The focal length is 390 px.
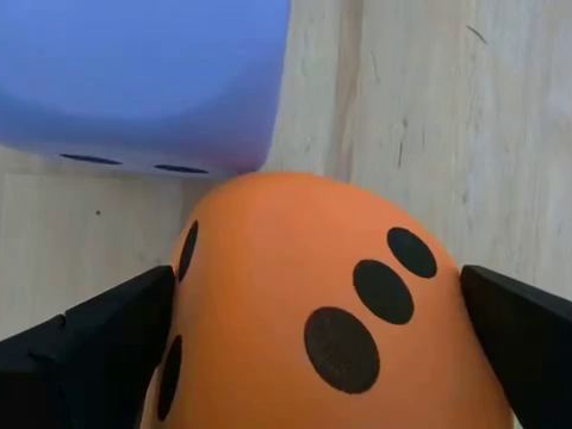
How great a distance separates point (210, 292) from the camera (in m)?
0.081

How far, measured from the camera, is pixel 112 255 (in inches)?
3.95

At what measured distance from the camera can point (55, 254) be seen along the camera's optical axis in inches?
3.86

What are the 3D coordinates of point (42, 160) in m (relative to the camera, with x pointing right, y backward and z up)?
(-0.060, -0.092, 0.013)

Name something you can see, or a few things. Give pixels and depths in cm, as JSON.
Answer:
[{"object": "orange die", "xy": [310, 297], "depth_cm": 8.0}]

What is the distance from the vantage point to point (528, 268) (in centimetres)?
12.0

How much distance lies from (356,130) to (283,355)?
2.38 inches

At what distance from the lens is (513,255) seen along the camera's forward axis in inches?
4.67

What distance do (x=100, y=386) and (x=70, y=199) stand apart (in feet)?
0.157

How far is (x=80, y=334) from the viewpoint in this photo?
0.216ft

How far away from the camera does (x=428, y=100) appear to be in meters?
0.103

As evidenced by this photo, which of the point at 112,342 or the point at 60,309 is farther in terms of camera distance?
the point at 60,309

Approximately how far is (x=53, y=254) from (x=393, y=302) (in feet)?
0.282

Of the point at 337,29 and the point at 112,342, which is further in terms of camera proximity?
the point at 337,29

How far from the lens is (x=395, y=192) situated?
0.108 m

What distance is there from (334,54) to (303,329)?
0.067 meters

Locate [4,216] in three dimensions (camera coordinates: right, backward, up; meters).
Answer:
(-0.070, -0.094, 0.000)
